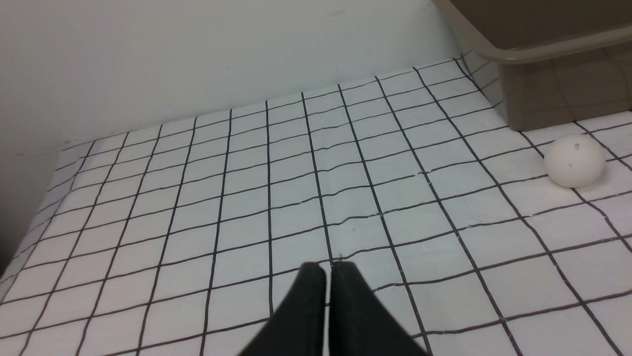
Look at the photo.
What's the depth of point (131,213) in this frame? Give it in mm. 455mm.
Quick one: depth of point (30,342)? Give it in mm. 344mm.
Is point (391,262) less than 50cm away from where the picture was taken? Yes.
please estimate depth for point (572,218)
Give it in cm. 32.6cm.
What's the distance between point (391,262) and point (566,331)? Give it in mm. 117mm.
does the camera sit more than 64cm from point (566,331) No.
